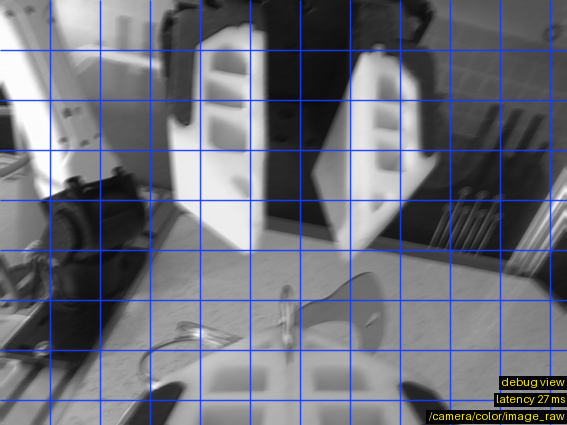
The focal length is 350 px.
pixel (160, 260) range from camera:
49.8 centimeters.
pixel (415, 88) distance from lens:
11.1 centimeters.
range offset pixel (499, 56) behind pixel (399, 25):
47.3 centimeters.
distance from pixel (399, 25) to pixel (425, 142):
4.5 centimeters.
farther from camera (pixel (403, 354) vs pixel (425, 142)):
Pixel (403, 354).
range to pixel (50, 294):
34.9 centimeters.
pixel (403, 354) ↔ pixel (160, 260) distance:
35.3 centimeters.
